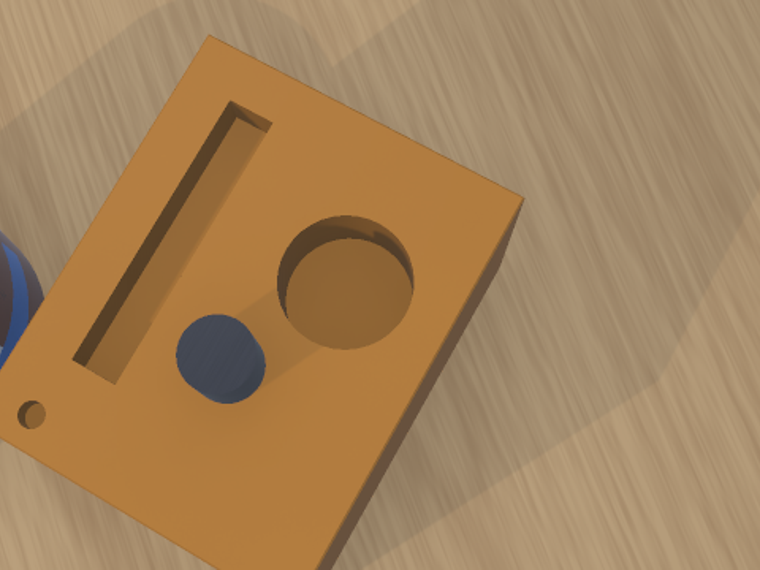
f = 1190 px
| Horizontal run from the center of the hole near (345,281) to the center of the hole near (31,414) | 8.4 cm |
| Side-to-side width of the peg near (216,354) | 1.9 cm |
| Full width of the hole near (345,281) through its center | 3.4 cm |
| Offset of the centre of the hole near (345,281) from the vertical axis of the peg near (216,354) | 3.5 cm |
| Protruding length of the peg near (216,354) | 1.9 cm |
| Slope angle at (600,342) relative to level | 0 deg |
